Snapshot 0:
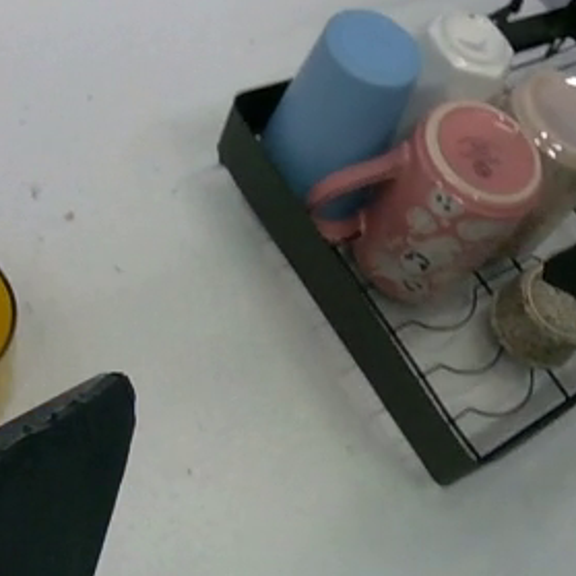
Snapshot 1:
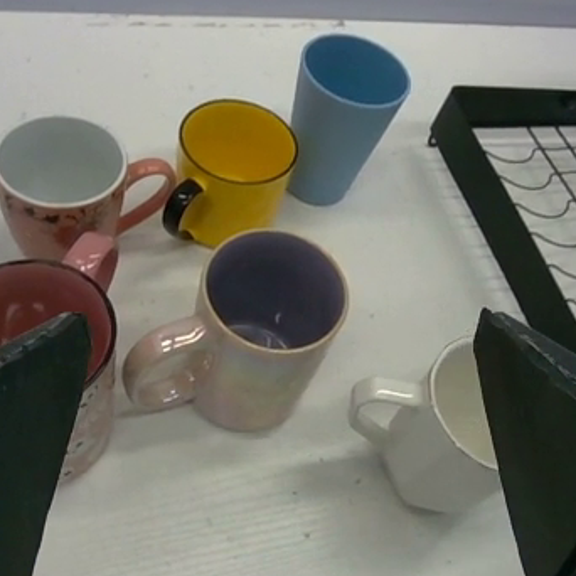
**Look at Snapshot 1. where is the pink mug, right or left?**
left

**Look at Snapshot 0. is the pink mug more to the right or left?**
right

